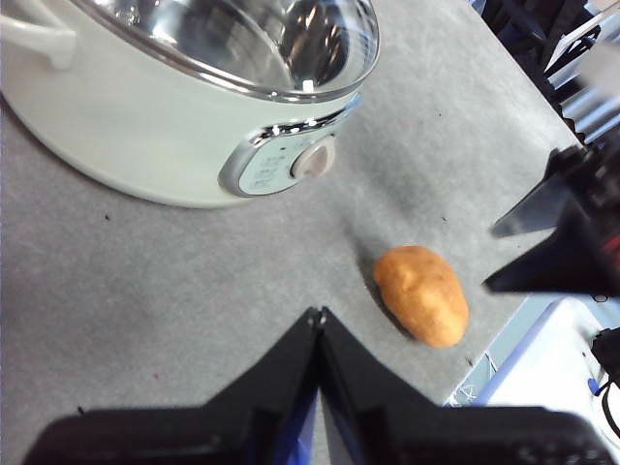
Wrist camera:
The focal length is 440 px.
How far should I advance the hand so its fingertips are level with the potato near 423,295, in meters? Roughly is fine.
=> Estimated 0.21 meters.
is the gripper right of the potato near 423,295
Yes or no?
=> no
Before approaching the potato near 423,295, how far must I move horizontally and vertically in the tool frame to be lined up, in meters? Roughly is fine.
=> It's 0.09 meters to the right and 0.10 meters down.
